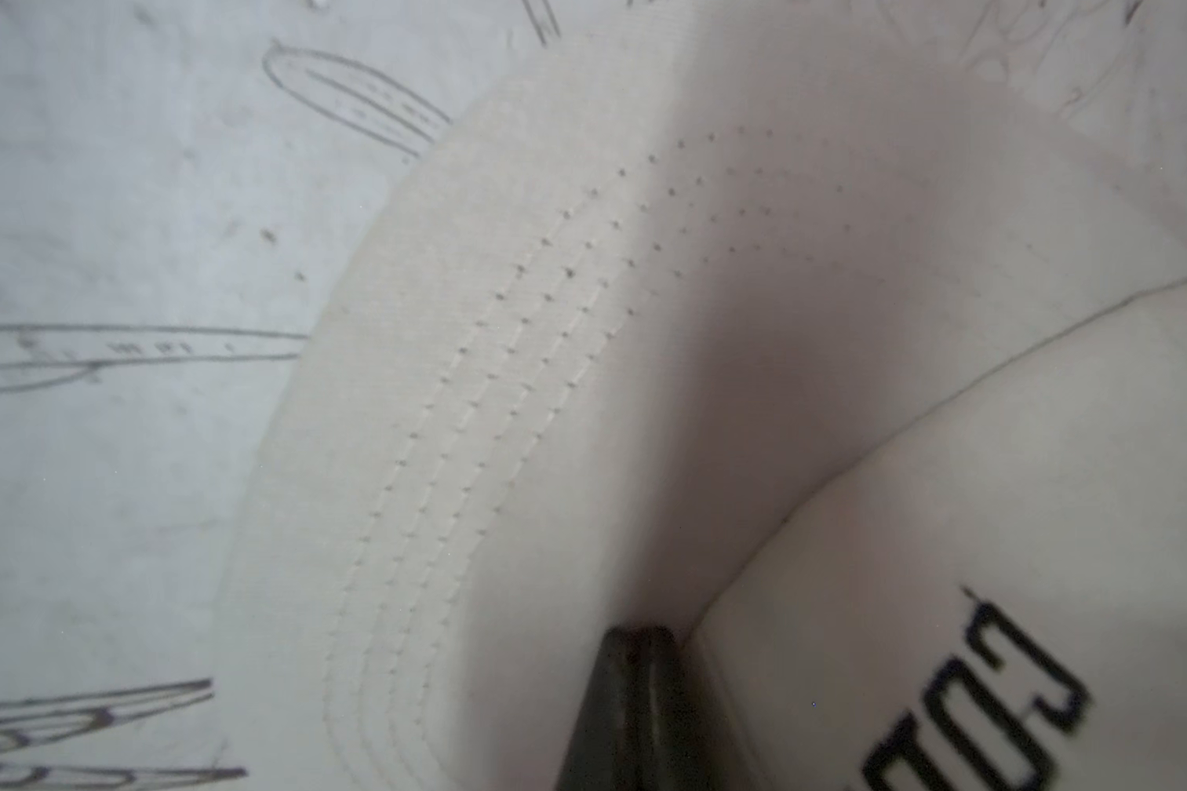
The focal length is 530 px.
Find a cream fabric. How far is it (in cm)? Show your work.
Location: (556, 332)
Endpoints: (222, 702), (973, 79)
Apparent size = sqrt((973 - 222)^2 + (702 - 79)^2) = 976 px
Real size: about 16.9 cm
Distance from the camera = focal length * real size / apparent size = 530 * 16.9 / 976 = 9.2 cm
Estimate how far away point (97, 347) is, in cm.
7.4
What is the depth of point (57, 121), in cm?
6.6
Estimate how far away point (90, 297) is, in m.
0.07
